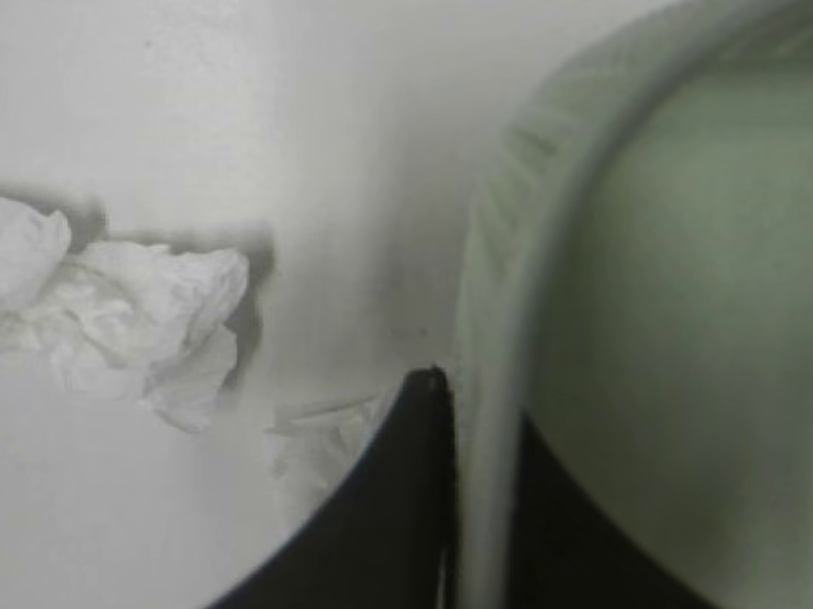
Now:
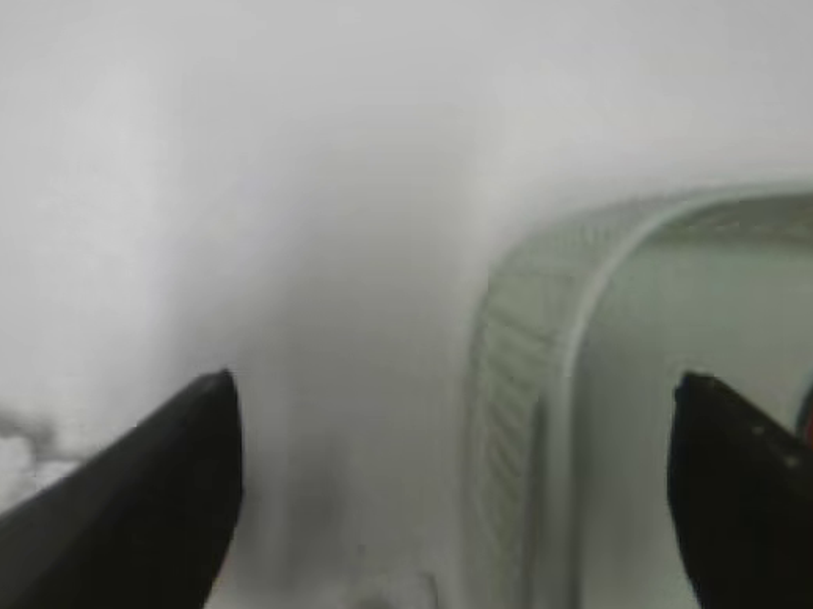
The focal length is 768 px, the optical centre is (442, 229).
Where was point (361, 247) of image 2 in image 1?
out of view
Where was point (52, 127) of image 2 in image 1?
out of view
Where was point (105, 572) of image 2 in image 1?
on the gripper
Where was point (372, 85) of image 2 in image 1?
out of view
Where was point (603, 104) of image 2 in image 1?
out of view
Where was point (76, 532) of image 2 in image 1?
on the gripper
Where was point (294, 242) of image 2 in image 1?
out of view
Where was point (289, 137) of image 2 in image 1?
out of view
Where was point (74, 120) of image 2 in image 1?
out of view
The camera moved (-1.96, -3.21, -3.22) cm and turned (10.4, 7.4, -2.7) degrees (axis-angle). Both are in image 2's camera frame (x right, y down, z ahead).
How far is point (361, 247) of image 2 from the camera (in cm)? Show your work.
Same point in image 1: out of view, so can't triangulate
Depth ≈ 22.2 cm
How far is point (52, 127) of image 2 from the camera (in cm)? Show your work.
Same point in image 1: out of view, so can't triangulate
Depth ≈ 20.1 cm
